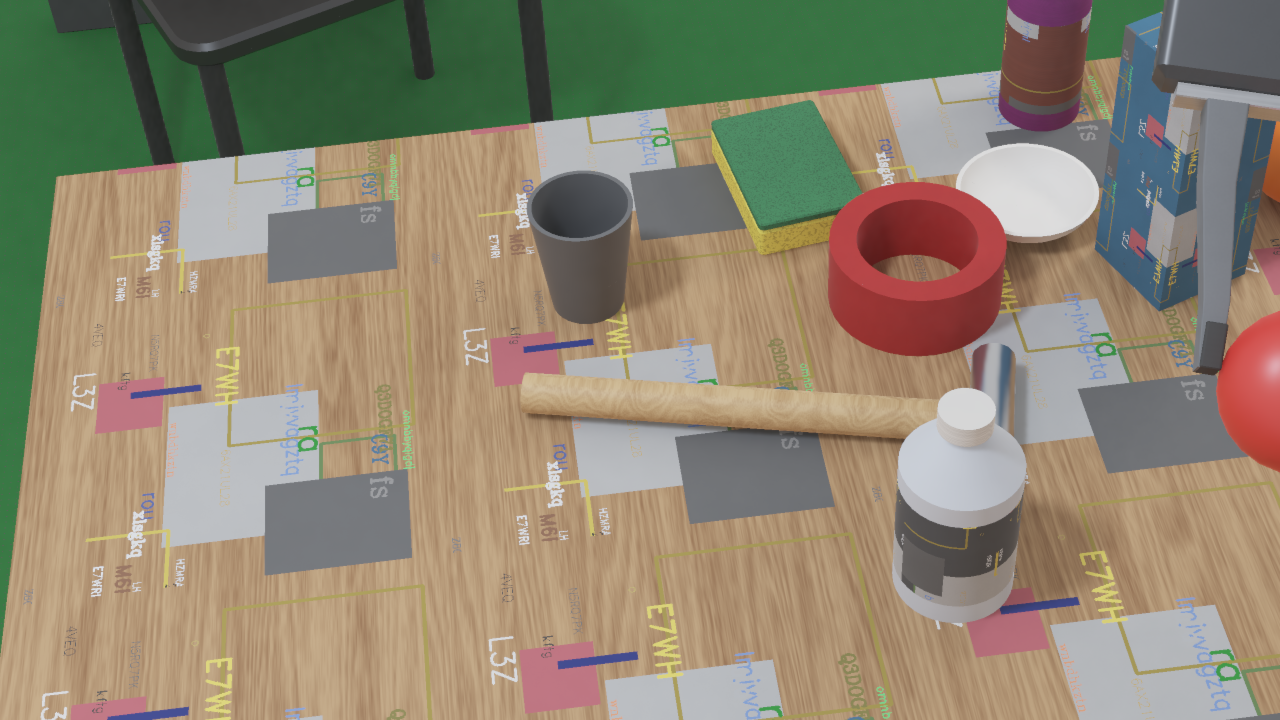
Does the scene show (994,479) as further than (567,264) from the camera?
No

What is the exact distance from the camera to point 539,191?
134.4cm

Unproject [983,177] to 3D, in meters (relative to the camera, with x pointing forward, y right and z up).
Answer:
(1.436, 0.230, 0.122)

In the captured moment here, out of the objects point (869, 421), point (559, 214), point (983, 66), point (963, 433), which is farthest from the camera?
point (983, 66)

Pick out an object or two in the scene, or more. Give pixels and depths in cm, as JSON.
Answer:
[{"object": "cup", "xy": [586, 262], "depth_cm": 132.5}, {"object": "bowl", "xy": [1031, 190], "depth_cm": 143.5}]

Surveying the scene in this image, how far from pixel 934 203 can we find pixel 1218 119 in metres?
0.528

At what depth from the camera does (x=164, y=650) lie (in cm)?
120.7

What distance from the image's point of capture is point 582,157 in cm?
148.9

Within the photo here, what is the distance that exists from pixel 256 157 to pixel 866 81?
1527 mm

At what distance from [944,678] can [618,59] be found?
1899 mm

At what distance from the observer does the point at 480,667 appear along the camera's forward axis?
3.896 feet

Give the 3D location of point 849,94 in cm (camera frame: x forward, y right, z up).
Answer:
(152.2, 14.9, 18.8)

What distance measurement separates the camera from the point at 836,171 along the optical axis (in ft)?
4.664

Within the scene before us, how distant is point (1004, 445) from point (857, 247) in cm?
24.4

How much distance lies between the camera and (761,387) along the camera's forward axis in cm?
132.6

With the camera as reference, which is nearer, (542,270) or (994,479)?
(994,479)

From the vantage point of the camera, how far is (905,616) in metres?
1.198

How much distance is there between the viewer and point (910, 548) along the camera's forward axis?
1168 millimetres
